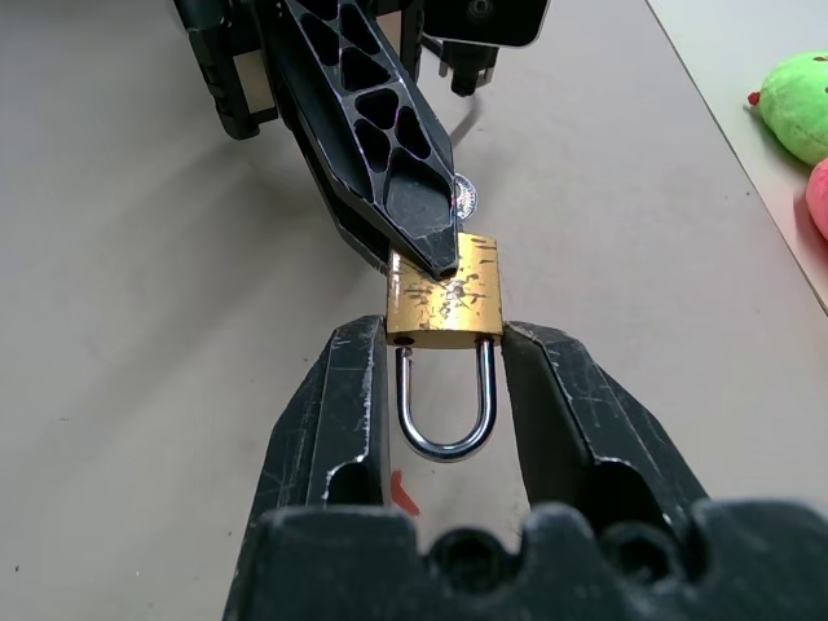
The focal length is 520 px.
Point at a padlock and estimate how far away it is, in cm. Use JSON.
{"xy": [453, 313], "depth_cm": 10.0}
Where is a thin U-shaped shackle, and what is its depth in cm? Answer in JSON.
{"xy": [456, 452], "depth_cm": 9.4}
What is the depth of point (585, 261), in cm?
23.7
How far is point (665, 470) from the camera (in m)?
0.06
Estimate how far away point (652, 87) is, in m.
0.33
